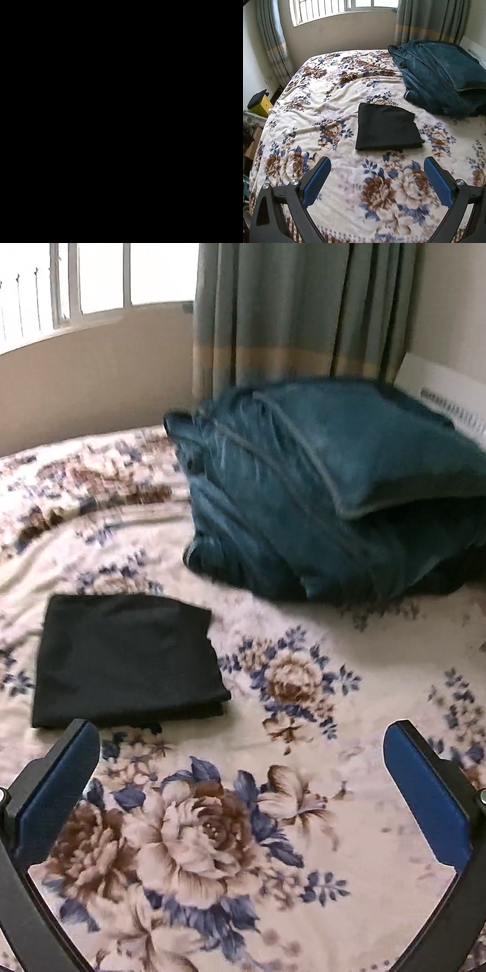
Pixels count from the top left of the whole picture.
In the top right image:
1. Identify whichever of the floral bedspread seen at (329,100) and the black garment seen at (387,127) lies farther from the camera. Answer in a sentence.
Between the floral bedspread seen at (329,100) and the black garment seen at (387,127), the one lying at greater depth is the floral bedspread.
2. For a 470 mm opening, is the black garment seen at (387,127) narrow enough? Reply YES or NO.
YES
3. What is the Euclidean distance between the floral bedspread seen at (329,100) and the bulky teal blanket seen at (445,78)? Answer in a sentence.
The vector from the floral bedspread seen at (329,100) to the bulky teal blanket seen at (445,78) has a length of 696 mm.
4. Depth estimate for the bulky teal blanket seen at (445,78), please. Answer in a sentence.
From the viewpoint of this photo, the bulky teal blanket seen at (445,78) is 567 mm away.
